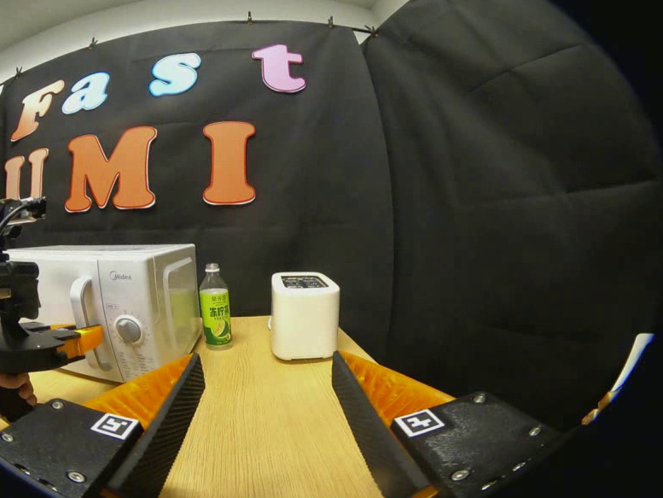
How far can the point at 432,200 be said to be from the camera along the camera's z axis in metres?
0.783

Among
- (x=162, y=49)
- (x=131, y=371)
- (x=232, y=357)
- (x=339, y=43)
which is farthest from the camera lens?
(x=339, y=43)

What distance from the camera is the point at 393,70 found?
0.814 m

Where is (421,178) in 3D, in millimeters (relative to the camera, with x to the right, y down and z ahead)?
(296, -246, 807)

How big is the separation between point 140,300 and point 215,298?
22.8cm

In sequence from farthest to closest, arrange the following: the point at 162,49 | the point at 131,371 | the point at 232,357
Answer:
the point at 162,49 > the point at 232,357 > the point at 131,371

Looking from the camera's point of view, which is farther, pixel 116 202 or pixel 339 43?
pixel 339 43

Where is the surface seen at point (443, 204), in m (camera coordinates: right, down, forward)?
(0.342, -0.141, 0.754)

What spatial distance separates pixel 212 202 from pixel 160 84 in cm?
54.7

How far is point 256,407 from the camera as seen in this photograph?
0.332 meters

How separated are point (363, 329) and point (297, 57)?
45.10 inches

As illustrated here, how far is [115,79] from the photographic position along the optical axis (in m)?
0.560

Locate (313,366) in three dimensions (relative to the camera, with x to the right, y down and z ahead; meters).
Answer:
(-0.023, 0.258, 0.483)

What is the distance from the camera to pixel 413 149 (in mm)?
817

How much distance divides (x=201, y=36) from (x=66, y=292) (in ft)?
3.690

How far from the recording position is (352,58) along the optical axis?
846mm

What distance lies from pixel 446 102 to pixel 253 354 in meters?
0.961

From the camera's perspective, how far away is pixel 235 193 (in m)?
0.754

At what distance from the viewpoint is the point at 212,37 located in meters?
0.668

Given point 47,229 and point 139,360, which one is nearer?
point 139,360

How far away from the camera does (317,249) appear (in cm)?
84.0

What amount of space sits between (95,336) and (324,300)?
0.381m

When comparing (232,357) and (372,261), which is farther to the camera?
(372,261)
